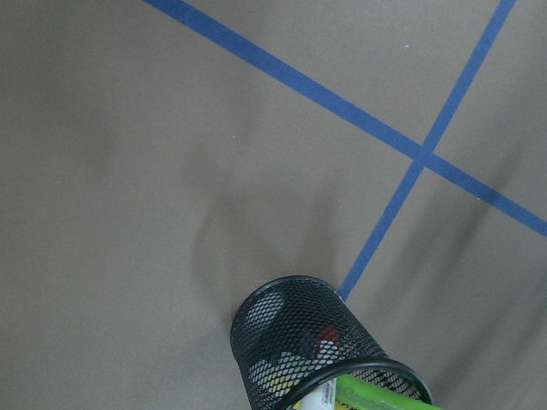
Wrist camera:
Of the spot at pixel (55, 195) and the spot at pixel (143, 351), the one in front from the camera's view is the spot at pixel (55, 195).
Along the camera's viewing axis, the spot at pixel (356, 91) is 25 cm out.
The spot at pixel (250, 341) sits 24 cm from the camera.
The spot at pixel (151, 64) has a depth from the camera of 22 cm.
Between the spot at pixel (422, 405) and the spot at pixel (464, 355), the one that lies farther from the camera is the spot at pixel (464, 355).
